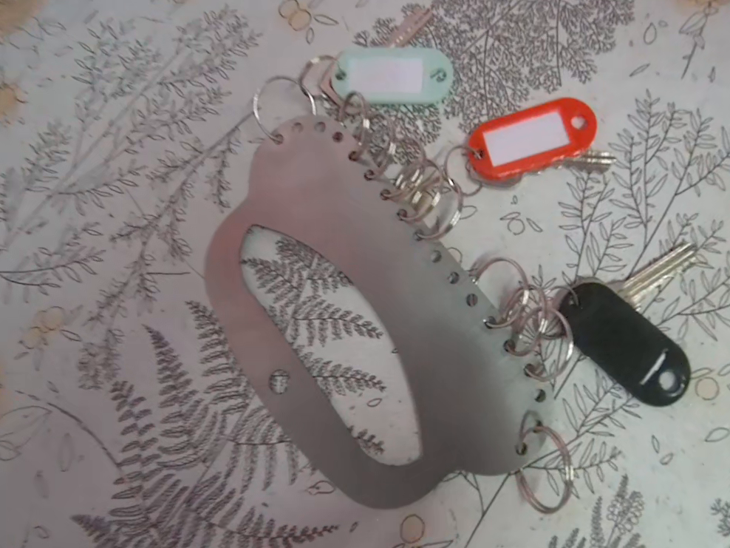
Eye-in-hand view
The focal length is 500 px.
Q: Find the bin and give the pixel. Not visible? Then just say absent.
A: absent
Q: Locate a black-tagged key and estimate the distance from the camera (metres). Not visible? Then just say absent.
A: (626, 344), 0.149 metres
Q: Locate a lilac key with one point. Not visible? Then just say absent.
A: absent
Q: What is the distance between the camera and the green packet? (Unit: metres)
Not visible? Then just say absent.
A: absent
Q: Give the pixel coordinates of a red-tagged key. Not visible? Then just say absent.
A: (530, 140)
